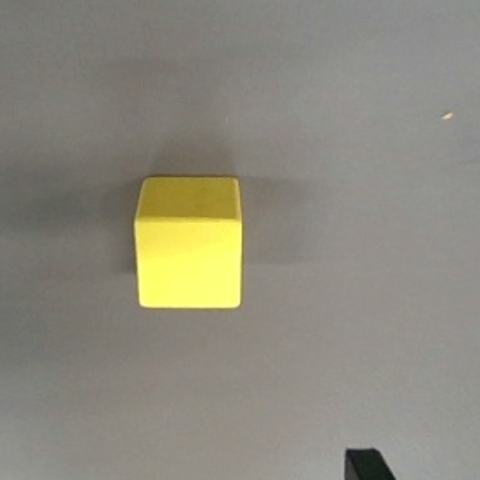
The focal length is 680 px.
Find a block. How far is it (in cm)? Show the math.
Position in the image: (190, 246)
Endpoints: (188, 176), (188, 308)
Apparent size = 308 − 176 = 132 px
Real size ≈ 6.7 cm
Distance from the camera = focal length × real size / apparent size = 680 × 6.7 / 132 = 34.5 cm
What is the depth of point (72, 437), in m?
0.438
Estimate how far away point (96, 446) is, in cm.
44.0
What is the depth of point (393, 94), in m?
0.325
